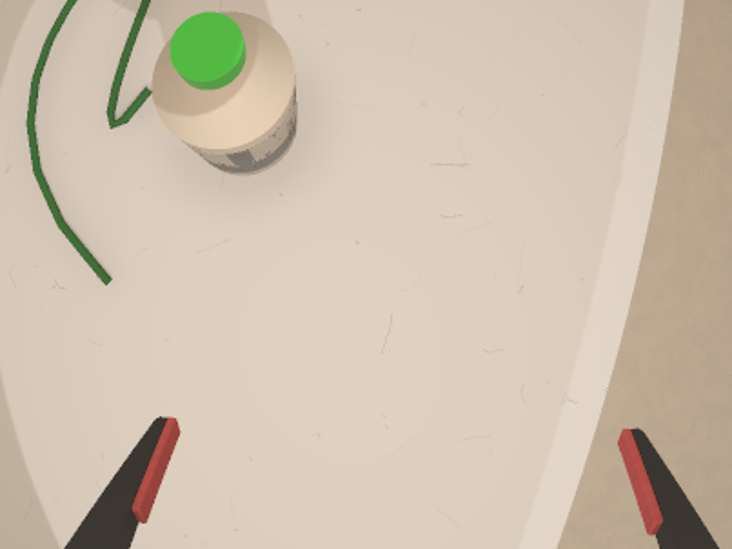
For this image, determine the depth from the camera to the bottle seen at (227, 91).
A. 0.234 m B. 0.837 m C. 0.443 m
A.
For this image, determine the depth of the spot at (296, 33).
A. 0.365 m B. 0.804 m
A.
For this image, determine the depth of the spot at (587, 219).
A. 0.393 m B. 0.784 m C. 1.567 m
A.
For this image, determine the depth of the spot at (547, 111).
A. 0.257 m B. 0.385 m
B.
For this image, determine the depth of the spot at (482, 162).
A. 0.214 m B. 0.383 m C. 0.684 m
B.
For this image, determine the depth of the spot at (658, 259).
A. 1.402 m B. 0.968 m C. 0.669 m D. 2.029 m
A.
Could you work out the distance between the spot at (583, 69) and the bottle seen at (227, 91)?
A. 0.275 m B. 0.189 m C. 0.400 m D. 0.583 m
A.
